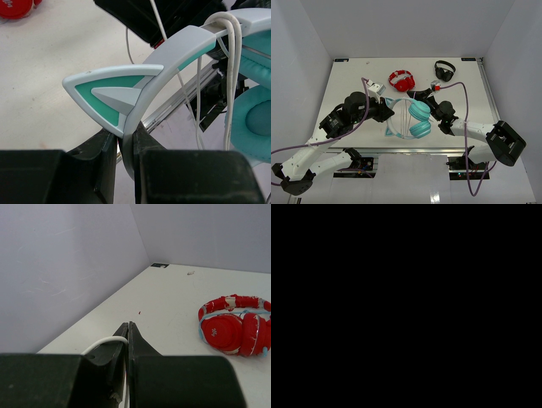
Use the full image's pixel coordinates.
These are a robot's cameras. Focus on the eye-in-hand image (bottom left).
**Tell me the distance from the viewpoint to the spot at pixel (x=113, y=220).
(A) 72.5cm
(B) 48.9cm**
(A)

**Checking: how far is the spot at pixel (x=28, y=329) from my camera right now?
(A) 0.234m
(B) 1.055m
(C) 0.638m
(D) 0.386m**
(C)

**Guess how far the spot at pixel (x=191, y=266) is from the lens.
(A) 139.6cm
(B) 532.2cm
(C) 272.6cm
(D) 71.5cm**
(D)

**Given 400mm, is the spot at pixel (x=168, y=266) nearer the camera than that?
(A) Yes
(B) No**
(B)

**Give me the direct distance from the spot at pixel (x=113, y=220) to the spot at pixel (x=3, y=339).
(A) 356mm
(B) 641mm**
(B)

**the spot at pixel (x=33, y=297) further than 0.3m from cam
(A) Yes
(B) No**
(A)

